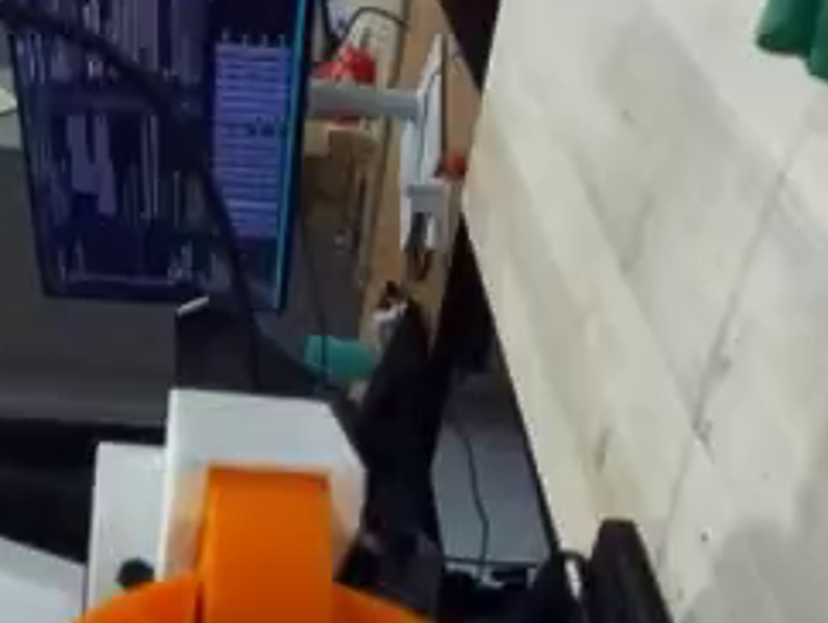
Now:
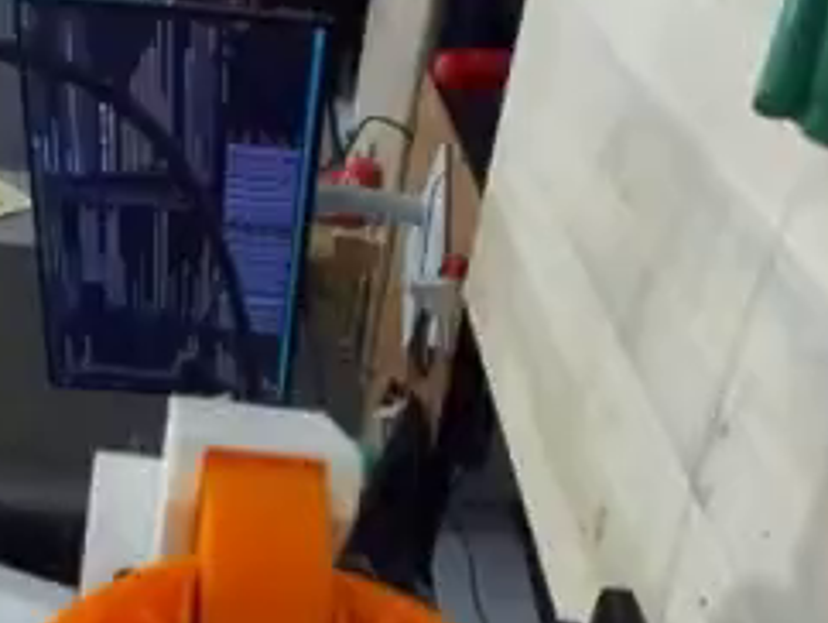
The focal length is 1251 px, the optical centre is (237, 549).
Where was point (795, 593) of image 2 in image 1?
[796, 537]
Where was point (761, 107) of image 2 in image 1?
[764, 43]
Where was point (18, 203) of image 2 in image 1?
[3, 103]
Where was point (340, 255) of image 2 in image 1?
[334, 150]
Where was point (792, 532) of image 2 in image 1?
[793, 476]
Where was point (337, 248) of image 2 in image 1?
[331, 143]
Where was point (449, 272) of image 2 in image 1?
[447, 173]
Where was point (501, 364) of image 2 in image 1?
[499, 279]
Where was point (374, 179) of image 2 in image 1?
[368, 73]
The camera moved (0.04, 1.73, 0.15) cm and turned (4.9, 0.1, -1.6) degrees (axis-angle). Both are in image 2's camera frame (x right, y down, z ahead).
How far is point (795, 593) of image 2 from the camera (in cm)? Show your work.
Same point in image 1: (796, 537)
Lens distortion: small
Without the rotation = (796, 537) rotated by (-4.9, -0.1, 1.6) degrees = (794, 660)
Shift in y = 660 − 593 = 67 px
Pixels from centre = 660 − 549 = 111 px
Depth = (focal length × move down − pixels from centre × move ahead) ÷ shift = (1251 × 1.73 − 111 × 0.15) ÷ 67 = (2164.23 − 16.65) ÷ 67 = 2147.58 ÷ 67 = 32.1 cm
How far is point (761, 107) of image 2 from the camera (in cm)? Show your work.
Same point in image 1: (764, 43)
Lens distortion: small
Without the rotation = (764, 43) rotated by (-4.9, -0.1, 1.6) degrees = (758, 178)
Shift in y = 178 − 107 = 71 px
Pixels from centre = 178 − 549 = -371 px
Depth = (focal length × move down − pixels from centre × move ahead) ÷ shift = (1251 × 1.73 − (-371) × 0.15) ÷ 71 = (2164.23 − (-55.65)) ÷ 71 = 2219.88 ÷ 71 = 31.3 cm
